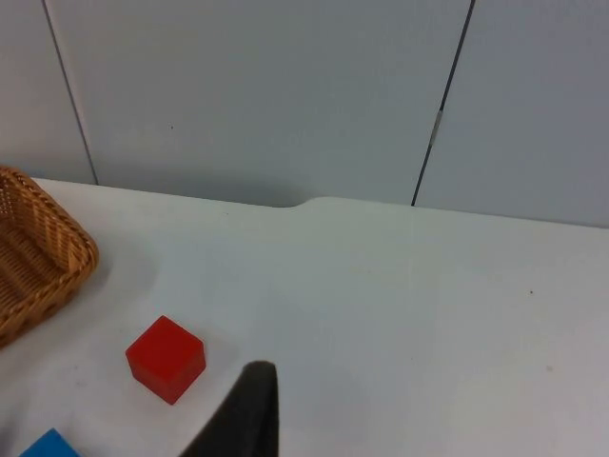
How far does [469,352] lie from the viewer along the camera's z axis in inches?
23.05

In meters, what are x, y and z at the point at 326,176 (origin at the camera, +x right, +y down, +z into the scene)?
(0.028, -0.083, 0.697)

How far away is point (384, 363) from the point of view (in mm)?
572

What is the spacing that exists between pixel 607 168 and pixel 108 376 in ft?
1.834

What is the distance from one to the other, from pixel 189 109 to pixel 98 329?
25.4 cm

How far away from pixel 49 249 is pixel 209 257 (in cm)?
16.5

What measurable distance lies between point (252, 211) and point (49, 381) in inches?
11.35

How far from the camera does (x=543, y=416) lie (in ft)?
1.785

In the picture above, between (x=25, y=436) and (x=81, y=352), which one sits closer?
(x=25, y=436)

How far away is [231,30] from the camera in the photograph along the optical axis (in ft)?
1.823

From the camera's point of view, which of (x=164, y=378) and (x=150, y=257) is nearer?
(x=164, y=378)

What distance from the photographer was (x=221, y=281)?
629 millimetres

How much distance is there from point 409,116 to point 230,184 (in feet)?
0.791

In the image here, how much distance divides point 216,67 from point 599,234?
0.489m

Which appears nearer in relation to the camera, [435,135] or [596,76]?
[596,76]

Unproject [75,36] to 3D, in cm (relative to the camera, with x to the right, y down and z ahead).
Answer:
(-22.6, -20.7, 58.2)

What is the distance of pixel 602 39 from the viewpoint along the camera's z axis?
0.515 meters

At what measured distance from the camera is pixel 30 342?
1.860ft

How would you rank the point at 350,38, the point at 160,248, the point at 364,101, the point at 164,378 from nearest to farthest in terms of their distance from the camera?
the point at 164,378 < the point at 350,38 < the point at 364,101 < the point at 160,248

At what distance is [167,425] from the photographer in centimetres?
51.9

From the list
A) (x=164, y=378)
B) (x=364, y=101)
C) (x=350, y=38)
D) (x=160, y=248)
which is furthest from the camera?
(x=160, y=248)

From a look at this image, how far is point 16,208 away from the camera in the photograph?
63.4 centimetres

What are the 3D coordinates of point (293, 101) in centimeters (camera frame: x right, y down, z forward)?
(-1.0, -15.2, 61.2)
